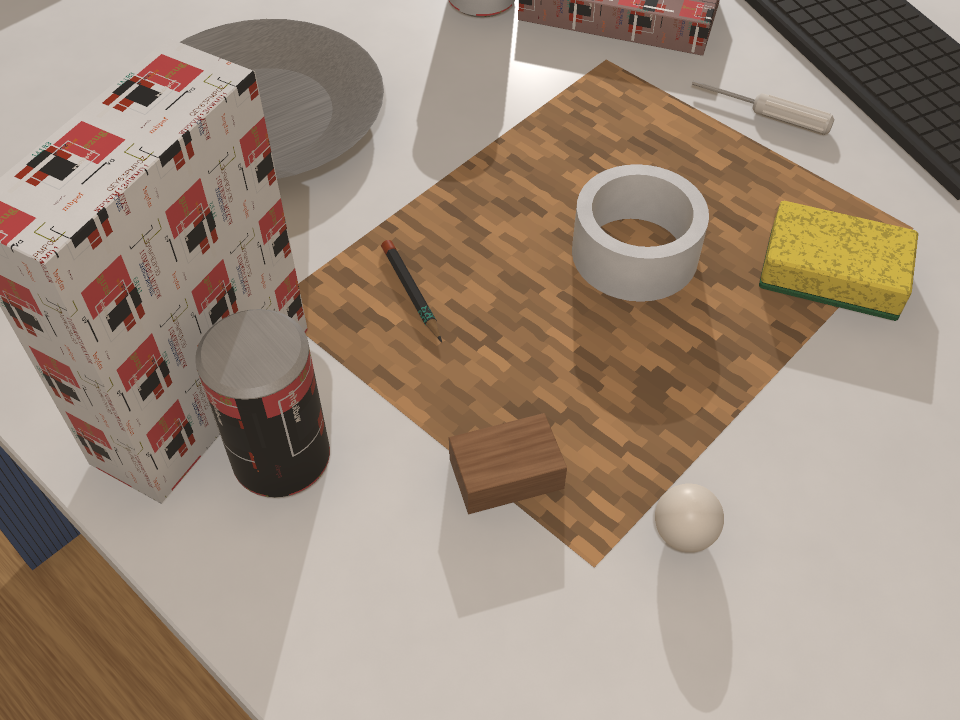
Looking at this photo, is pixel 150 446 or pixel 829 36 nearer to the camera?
pixel 150 446

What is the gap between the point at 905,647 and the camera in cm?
63.0

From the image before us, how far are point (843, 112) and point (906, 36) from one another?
117 millimetres

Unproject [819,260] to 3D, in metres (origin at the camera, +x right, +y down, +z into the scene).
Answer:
(0.251, -0.074, 0.774)

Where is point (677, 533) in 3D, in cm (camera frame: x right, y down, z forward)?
(12.1, 10.6, 64.1)

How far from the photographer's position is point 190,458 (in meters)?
0.696

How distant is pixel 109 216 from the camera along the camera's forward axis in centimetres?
52.7

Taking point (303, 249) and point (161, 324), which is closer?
point (161, 324)

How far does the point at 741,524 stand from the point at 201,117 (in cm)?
41.5

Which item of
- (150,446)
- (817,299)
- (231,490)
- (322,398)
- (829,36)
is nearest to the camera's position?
(150,446)

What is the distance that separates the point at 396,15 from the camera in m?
1.008

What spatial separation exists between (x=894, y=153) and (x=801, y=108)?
0.087 m

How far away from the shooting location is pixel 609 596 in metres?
0.649

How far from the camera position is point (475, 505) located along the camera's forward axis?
2.216 ft

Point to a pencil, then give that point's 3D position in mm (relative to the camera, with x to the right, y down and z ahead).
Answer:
(411, 287), at (-52, -55, 788)

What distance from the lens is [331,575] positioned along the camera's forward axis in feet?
2.155

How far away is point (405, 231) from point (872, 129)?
1.381ft

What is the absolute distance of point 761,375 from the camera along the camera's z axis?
75.2 cm
